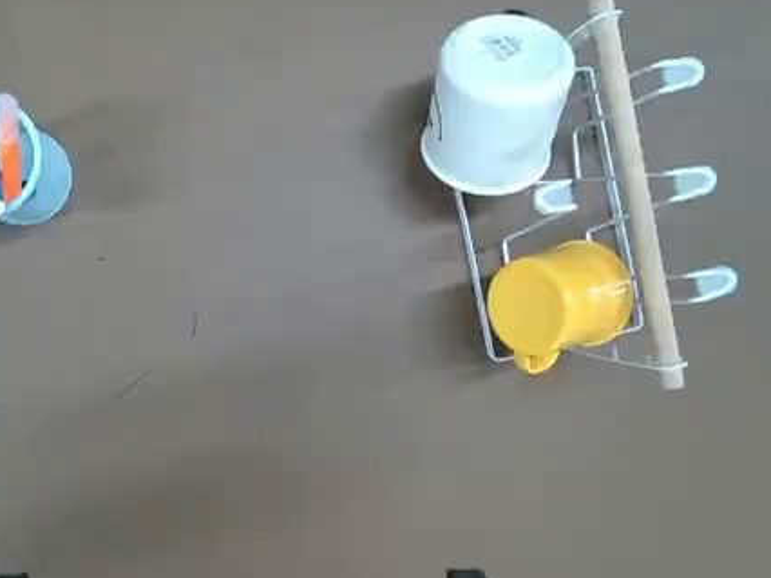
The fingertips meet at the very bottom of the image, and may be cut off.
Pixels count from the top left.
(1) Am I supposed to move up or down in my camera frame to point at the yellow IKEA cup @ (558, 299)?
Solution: up
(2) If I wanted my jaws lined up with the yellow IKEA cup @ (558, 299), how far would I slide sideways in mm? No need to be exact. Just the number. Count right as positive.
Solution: 179
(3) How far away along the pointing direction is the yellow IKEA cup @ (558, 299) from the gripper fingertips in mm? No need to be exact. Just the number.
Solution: 291
